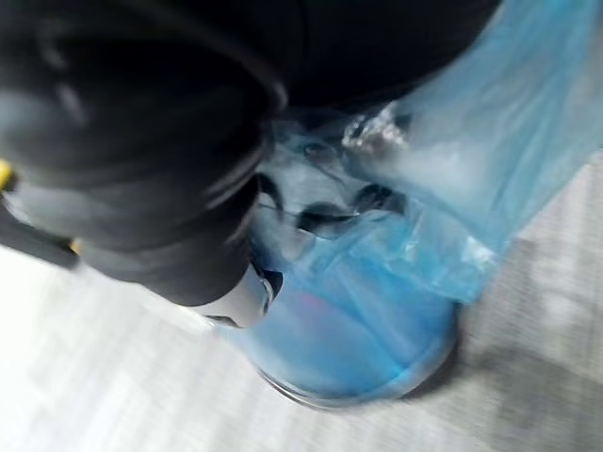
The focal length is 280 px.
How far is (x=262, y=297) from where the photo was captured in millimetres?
121

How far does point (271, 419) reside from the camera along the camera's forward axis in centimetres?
50.7

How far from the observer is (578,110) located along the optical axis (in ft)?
0.572

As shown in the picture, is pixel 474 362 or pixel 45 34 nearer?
pixel 45 34

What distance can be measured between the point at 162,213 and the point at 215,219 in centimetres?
1.6

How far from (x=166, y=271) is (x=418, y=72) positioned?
8.7 cm

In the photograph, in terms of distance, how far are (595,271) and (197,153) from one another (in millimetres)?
495

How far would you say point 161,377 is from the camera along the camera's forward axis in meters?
0.719

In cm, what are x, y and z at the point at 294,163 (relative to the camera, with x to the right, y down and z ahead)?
(0.0, -2.6, 10.0)

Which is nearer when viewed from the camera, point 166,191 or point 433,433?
point 166,191

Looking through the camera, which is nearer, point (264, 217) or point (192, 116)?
point (192, 116)

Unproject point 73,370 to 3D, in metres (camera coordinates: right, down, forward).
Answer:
(-0.724, 0.438, 0.932)

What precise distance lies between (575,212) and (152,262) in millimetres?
526

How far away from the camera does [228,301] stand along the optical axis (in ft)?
0.347

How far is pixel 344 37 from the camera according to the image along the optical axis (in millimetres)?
63

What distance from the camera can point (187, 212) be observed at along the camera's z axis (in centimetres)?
6.3

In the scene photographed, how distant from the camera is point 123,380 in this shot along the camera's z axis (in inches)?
30.74

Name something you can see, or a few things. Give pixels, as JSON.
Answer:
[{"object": "bin", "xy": [358, 372]}]
